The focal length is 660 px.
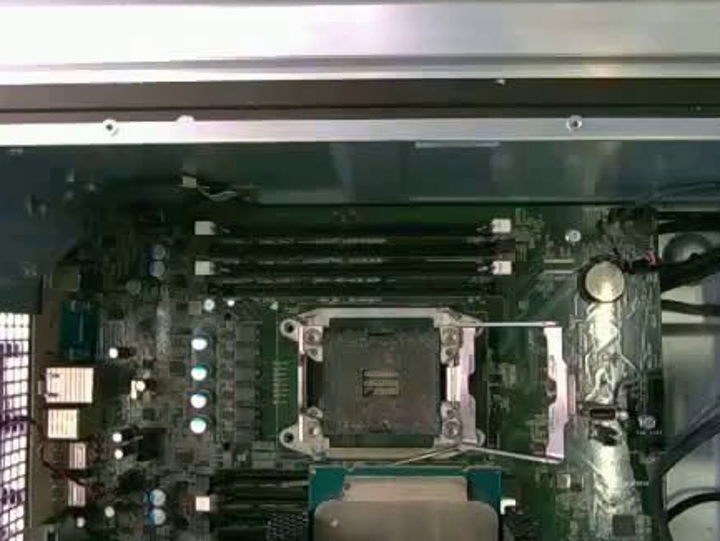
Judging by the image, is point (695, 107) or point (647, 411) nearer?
point (695, 107)

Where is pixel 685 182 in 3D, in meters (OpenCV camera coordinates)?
(0.147, -0.040, 0.295)

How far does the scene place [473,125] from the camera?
7.60 inches

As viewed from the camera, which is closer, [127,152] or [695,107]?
[695,107]

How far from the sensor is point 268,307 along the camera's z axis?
0.340 metres

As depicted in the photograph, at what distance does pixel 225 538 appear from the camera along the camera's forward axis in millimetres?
328

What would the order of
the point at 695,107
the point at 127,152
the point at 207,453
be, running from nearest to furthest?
1. the point at 695,107
2. the point at 127,152
3. the point at 207,453

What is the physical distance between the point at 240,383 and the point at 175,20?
209mm

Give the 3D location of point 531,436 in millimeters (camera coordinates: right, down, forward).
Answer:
(87, 84, 331)

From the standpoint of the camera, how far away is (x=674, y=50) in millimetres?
366

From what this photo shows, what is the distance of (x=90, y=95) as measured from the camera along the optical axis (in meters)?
0.197

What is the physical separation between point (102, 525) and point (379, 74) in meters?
0.280

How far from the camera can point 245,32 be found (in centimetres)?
37.6

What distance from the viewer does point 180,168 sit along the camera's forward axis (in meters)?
0.282

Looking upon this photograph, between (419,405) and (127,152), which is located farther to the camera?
(419,405)

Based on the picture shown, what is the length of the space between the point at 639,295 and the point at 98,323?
0.279 meters

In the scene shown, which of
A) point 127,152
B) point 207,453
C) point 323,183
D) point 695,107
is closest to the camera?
point 695,107

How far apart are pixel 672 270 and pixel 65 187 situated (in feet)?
0.981

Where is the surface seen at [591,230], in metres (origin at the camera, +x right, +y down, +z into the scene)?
(0.119, -0.021, 0.339)

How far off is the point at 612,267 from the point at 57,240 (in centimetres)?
26.3

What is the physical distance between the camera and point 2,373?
28.3cm

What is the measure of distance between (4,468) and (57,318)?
7.5 centimetres

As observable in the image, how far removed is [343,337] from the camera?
0.336m
